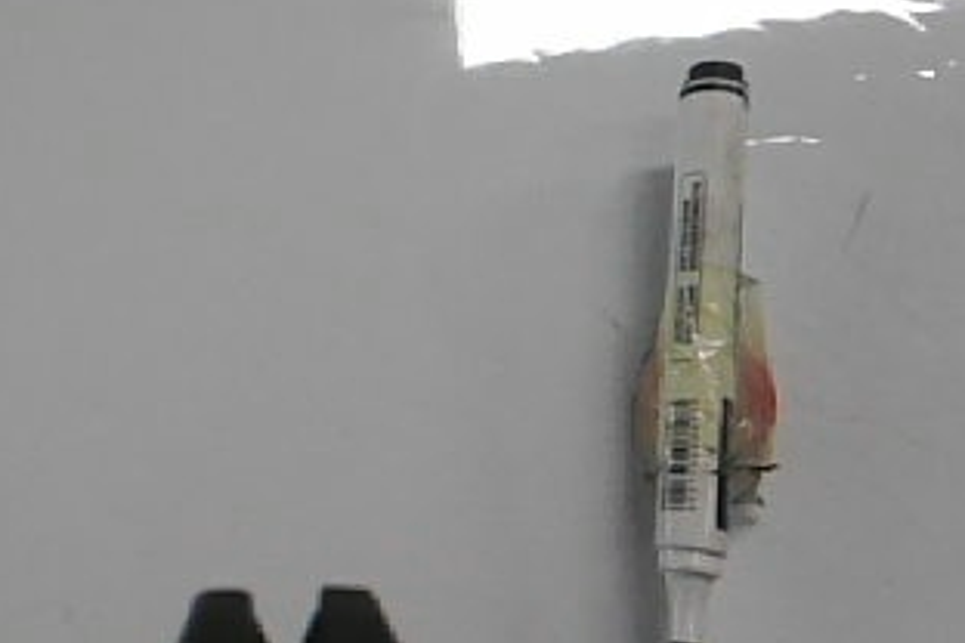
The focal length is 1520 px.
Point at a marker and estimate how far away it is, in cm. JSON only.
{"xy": [697, 350], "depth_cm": 32.3}
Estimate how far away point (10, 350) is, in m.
0.361
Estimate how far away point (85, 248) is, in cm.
37.0
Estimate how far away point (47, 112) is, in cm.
38.4
